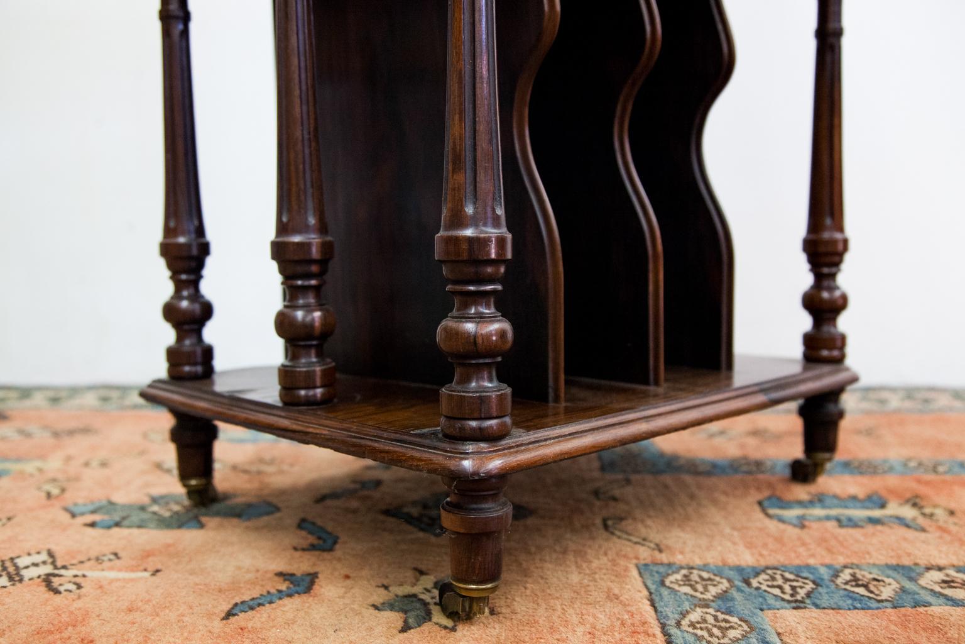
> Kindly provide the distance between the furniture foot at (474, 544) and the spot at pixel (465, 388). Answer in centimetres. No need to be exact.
I get 11 centimetres.
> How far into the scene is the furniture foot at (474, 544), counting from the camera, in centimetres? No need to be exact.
About 95 centimetres from the camera.
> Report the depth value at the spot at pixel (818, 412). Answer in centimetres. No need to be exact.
I'd estimate 132 centimetres.
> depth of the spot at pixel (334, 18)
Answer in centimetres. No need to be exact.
Roughly 119 centimetres.
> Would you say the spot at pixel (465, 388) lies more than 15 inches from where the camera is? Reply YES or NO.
YES
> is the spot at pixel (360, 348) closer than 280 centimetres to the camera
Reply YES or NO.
YES
